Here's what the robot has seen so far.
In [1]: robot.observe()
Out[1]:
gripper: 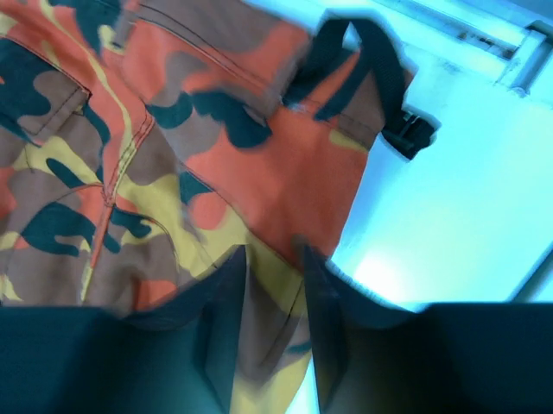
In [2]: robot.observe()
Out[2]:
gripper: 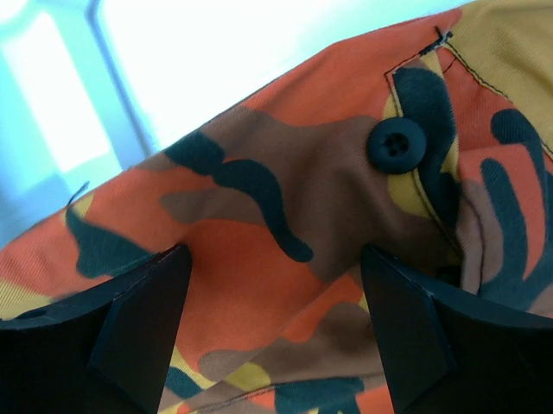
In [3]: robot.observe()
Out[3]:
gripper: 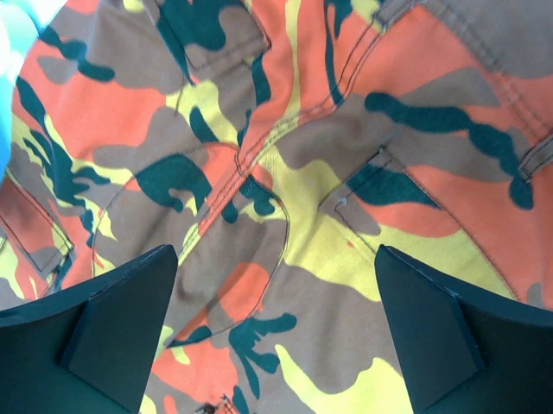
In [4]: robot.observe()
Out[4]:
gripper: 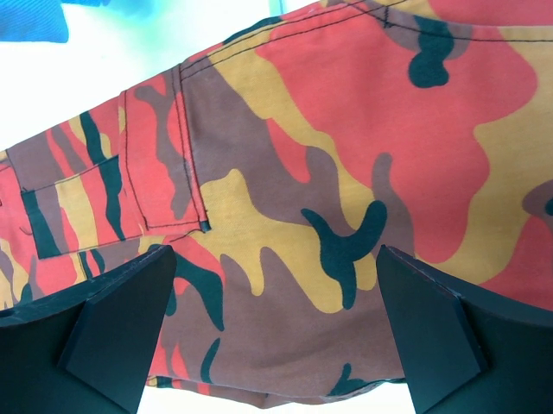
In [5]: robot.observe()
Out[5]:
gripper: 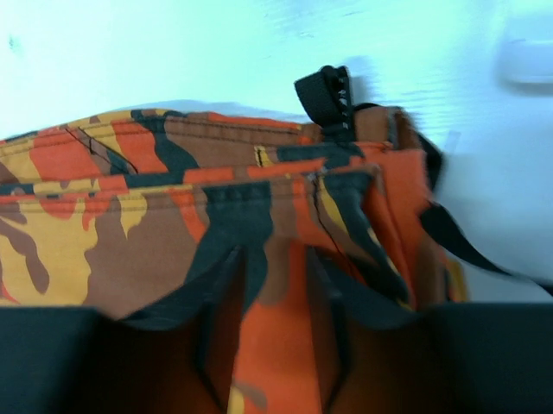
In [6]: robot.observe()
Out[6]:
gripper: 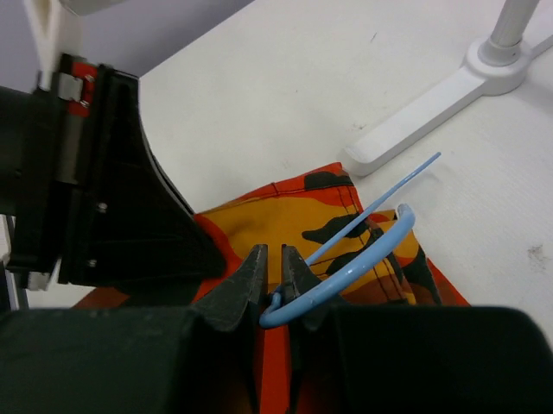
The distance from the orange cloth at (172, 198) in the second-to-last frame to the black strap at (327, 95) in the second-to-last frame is 9 cm.
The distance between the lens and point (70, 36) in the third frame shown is 26 cm.
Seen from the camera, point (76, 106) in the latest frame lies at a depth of 13 cm.
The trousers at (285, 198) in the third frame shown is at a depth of 23 cm.
